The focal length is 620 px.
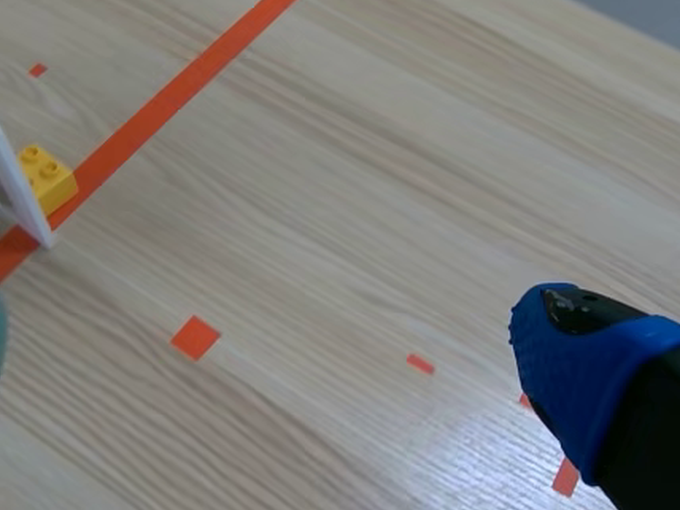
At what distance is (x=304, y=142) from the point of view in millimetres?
396

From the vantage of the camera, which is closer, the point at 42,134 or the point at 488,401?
the point at 488,401

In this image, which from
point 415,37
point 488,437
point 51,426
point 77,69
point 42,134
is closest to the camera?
point 51,426

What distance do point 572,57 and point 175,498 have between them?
0.400 meters

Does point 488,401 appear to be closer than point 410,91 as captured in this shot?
Yes

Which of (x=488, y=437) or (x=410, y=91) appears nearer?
(x=488, y=437)

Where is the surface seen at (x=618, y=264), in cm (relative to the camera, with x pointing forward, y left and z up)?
(38.0, -16.8, -0.6)

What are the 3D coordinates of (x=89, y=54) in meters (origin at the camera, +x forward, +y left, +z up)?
(0.409, 0.166, 0.132)

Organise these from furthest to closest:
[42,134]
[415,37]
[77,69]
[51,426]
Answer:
[415,37]
[77,69]
[42,134]
[51,426]

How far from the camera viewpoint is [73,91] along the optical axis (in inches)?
15.46

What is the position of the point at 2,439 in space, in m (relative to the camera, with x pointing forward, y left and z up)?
(0.285, 0.161, -0.088)

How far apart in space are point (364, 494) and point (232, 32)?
0.316 metres

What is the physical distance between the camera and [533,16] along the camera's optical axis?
483 mm

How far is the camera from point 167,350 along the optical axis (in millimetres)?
318

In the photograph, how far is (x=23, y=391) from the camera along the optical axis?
0.297 meters

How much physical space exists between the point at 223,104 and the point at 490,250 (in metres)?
0.192

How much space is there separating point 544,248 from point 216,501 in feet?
0.775

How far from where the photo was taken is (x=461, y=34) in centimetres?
46.3

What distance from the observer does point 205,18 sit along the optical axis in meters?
0.438

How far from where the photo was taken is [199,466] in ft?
0.958

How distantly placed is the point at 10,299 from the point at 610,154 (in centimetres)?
38.0

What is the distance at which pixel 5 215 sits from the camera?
34.2 cm

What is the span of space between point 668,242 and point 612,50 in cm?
16.6
